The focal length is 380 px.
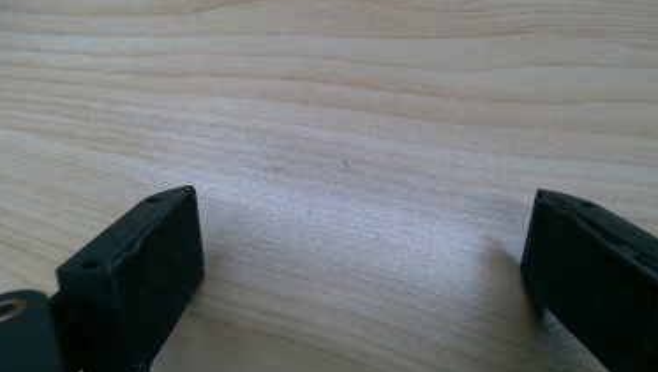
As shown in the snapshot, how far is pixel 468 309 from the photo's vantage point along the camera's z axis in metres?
0.09

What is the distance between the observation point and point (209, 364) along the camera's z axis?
0.09 m

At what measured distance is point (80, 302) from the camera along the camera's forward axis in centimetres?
6.0

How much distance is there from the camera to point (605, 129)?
4.71 inches

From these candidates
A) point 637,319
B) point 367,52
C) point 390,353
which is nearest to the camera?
point 637,319

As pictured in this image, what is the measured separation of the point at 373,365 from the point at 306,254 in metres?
0.03

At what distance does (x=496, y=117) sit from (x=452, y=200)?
0.04 meters

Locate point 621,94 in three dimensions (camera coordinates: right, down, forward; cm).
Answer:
(9.7, -3.0, 12.6)

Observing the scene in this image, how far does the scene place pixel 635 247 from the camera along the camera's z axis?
0.207ft

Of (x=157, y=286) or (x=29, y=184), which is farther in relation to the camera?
(x=29, y=184)

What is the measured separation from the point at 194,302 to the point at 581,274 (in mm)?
85

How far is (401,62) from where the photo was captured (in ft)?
0.44

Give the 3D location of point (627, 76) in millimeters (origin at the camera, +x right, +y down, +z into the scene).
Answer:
(101, -37, 130)

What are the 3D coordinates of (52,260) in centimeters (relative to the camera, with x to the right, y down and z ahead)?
(-7.3, 1.9, 9.9)

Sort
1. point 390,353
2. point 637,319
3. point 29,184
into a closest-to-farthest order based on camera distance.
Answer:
1. point 637,319
2. point 390,353
3. point 29,184

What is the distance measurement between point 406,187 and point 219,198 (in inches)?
2.09

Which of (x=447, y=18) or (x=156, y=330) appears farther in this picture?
(x=447, y=18)

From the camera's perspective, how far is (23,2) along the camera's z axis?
147 millimetres

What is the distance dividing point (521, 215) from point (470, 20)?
0.08m

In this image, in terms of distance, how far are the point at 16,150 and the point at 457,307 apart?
0.441ft

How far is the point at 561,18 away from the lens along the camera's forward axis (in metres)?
0.14

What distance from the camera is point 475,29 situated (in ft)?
0.46
